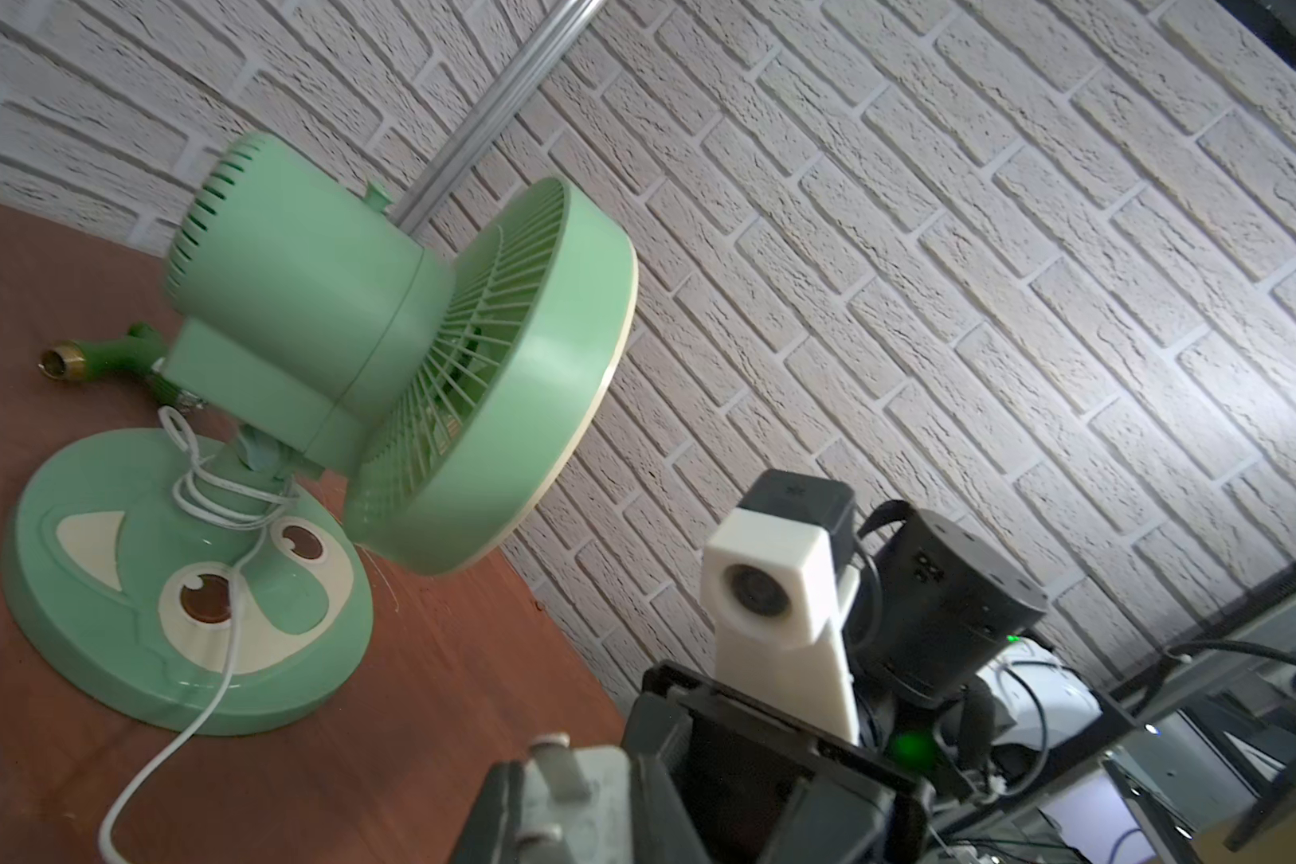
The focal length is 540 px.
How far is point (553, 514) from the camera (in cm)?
73.8
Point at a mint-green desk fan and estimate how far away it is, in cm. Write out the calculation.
Location: (401, 371)
Edges: (151, 721), (427, 250)
Size in the image = √((427 − 151)² + (721 − 250)²) = 546 px
Actual size ≈ 25.6 cm
Depth = focal length × actual size / size in the image = 540 × 25.6 / 546 = 25.3 cm
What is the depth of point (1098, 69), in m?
0.55
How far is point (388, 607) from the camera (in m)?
0.45
